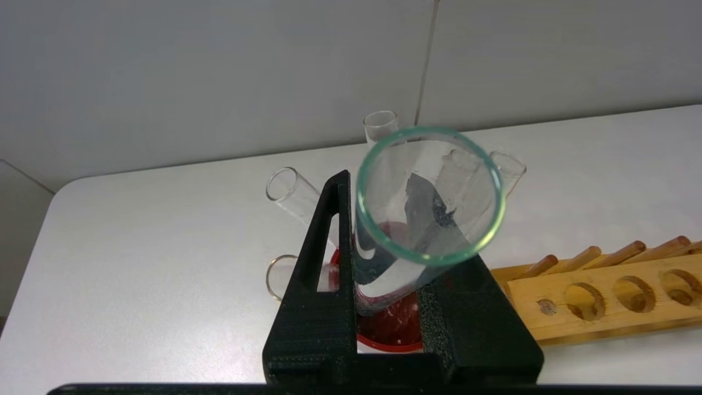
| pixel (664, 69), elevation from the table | 4.9 centimetres |
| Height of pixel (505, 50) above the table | 9.5 centimetres |
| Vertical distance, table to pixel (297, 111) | 5.4 centimetres |
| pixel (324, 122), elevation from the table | 3.4 centimetres |
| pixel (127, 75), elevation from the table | 11.9 centimetres |
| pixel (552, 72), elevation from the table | 6.4 centimetres |
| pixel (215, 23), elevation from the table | 15.2 centimetres |
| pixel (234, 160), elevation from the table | 0.0 centimetres |
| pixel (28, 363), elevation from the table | 0.0 centimetres |
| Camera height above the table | 30.5 centimetres |
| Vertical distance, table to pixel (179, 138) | 3.9 centimetres |
